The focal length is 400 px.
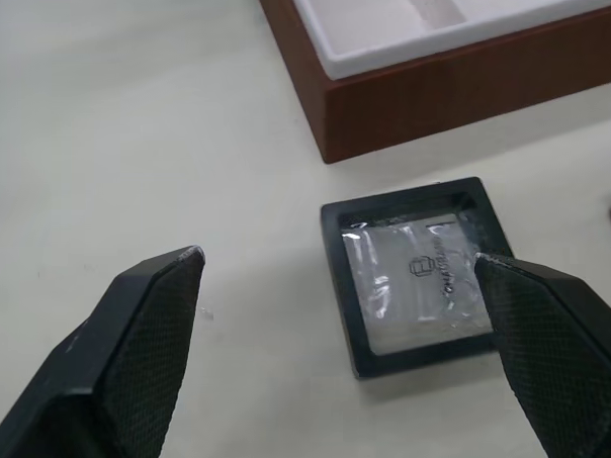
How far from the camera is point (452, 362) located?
14.5 cm

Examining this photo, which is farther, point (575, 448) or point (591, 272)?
point (591, 272)

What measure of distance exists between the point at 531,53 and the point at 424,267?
0.102 m

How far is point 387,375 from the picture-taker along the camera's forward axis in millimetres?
138

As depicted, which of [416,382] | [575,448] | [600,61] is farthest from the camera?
[600,61]

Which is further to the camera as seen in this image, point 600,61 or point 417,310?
point 600,61

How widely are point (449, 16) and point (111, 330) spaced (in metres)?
0.214

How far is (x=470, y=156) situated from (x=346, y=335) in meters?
0.106

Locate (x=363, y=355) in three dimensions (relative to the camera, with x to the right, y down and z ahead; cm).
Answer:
(2.1, 4.6, 14.1)

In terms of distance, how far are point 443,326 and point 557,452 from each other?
77mm

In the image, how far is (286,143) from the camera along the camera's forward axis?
0.646 ft

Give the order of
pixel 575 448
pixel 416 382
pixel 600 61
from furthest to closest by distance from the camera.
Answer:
pixel 600 61 → pixel 416 382 → pixel 575 448

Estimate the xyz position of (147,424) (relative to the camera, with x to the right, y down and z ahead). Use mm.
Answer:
(-27, 34, 67)

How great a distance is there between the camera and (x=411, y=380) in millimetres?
144

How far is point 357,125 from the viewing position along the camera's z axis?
17.1 centimetres

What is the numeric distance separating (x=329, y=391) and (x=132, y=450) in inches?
3.66

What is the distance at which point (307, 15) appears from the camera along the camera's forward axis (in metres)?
0.159

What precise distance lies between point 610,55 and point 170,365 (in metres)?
0.225

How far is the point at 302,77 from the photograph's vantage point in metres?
0.184

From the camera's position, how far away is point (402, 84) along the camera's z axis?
15.7 centimetres

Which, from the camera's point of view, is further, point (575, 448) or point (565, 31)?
point (565, 31)

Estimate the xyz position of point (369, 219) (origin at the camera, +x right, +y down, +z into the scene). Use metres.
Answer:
(0.027, -0.003, 0.168)

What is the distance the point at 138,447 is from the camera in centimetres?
6.4
